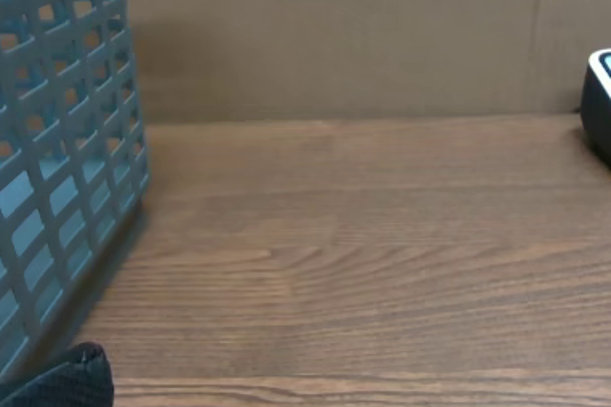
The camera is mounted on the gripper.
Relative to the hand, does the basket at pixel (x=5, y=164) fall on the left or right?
left
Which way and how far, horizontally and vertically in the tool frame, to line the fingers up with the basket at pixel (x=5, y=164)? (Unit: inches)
left 6.8 in, then down 0.9 in
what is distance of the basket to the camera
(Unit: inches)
9.5 in
